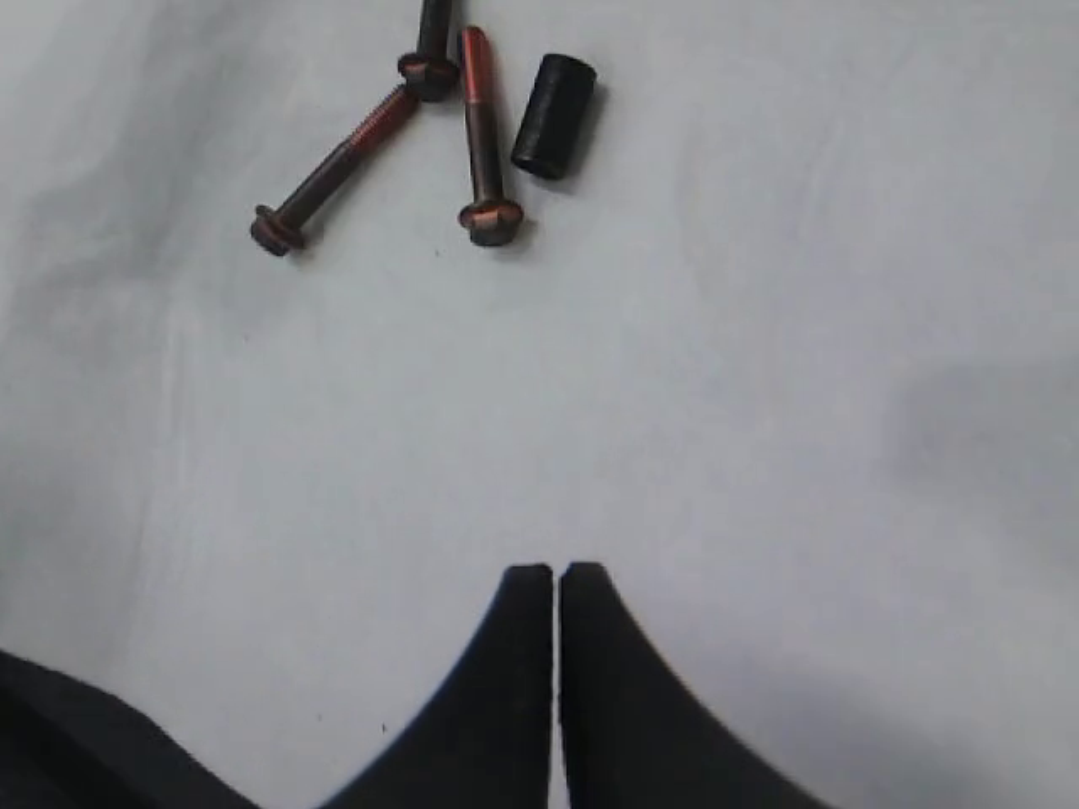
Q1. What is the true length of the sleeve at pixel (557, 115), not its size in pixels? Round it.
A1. It measures roughly 3 centimetres.

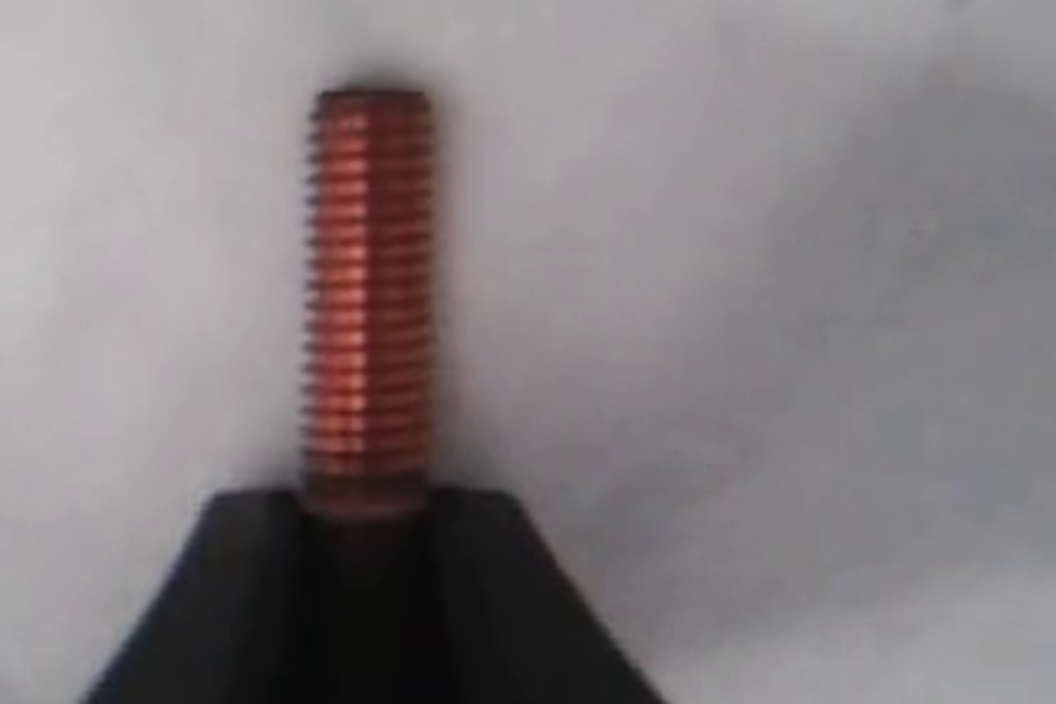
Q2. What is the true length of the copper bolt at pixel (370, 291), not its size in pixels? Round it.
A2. It measures roughly 3 centimetres.

